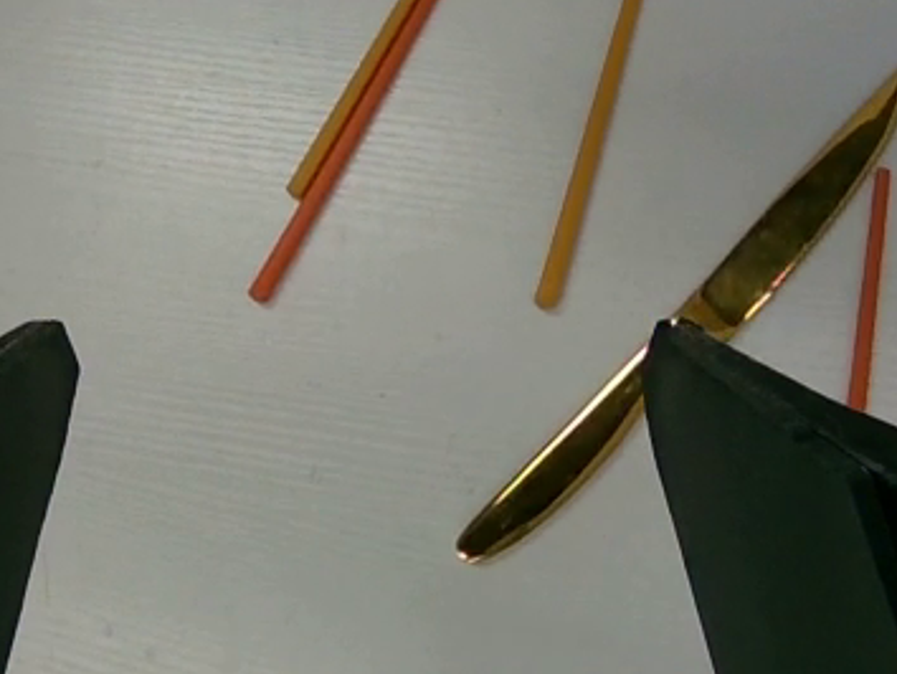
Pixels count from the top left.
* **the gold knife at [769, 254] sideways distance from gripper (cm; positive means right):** 13
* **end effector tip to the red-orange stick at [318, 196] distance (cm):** 21
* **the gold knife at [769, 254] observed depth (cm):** 32
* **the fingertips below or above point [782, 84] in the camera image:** below
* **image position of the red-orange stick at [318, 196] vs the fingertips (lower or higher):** higher
